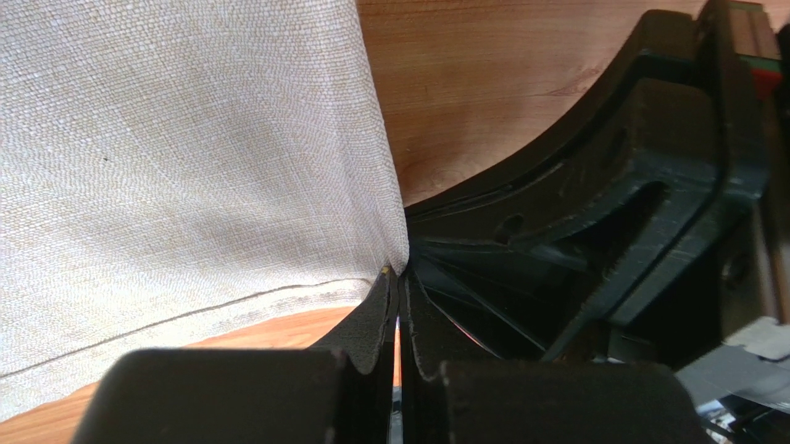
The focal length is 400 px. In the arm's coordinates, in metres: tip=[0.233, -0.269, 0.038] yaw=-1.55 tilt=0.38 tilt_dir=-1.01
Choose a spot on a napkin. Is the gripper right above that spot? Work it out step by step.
Napkin: pixel (166, 167)
Where the gripper would land: (376, 228)
Error right in the image ≈ -0.067 m
Error up in the image ≈ 0.043 m
Image right, in the arm's axes = (cos(yaw), sin(yaw)) = (cos(-1.55), sin(-1.55)) = (0.021, -1.000)
Image up, in the arm's axes = (-sin(yaw), cos(yaw)) = (1.000, 0.021)
Move = error right × image right + error up × image up = -0.067 × (0.021, -1.000) + 0.043 × (1.000, 0.021) = (0.042, 0.068) m
Target = tip + move = (0.233, -0.269) + (0.042, 0.068) = (0.275, -0.201) m
Distance to move = √(0.042² + 0.068²) = 0.080 m
Lined up (within 0.02 m)? 0.080 ≥ 0.02, so no
